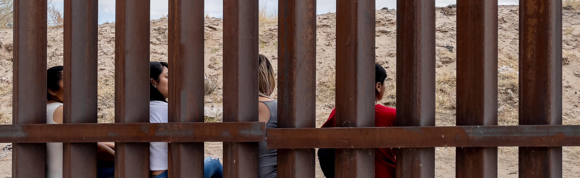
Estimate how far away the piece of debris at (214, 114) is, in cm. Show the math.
Edge pixels: (204, 112), (222, 114)
Real size: about 32.4 cm
Apparent size = sqrt((222 - 204)^2 + (114 - 112)^2) = 18 px
Focal length: about 360 px
Depth = focal length * real size / apparent size = 360 * 32.4 / 18 = 648.0 cm
